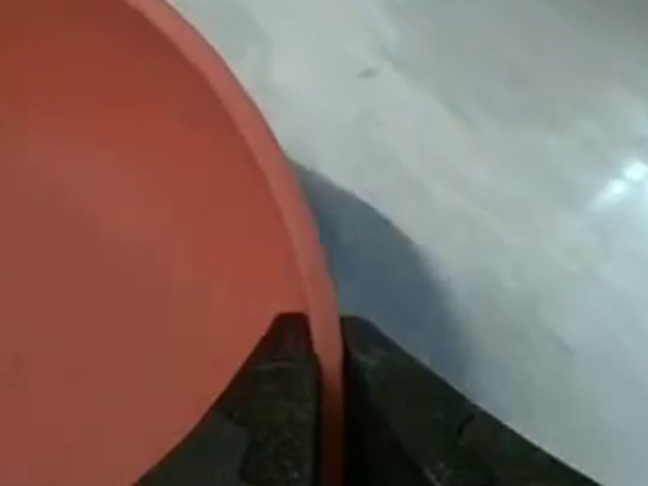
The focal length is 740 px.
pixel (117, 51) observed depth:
11.5 cm
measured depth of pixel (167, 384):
13.2 cm
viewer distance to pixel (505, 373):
26.9 cm
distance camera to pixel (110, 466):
13.4 cm
